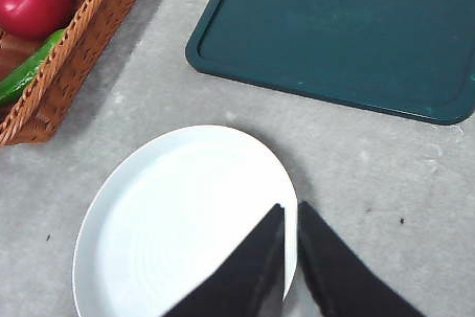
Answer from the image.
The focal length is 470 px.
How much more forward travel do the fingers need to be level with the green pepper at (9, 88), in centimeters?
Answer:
32.4cm
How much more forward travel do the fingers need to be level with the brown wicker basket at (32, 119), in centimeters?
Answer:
28.6cm
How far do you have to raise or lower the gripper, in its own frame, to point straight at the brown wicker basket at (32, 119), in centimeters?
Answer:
down 9.3cm
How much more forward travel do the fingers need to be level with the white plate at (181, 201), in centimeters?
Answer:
22.2cm
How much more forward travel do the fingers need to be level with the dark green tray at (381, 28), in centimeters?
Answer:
29.0cm
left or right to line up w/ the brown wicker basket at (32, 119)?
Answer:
left
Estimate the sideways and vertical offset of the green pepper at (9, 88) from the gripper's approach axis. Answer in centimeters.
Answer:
left 26.6cm, then down 7.7cm
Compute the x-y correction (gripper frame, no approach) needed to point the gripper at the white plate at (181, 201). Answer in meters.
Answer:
left 0.087m, then down 0.137m
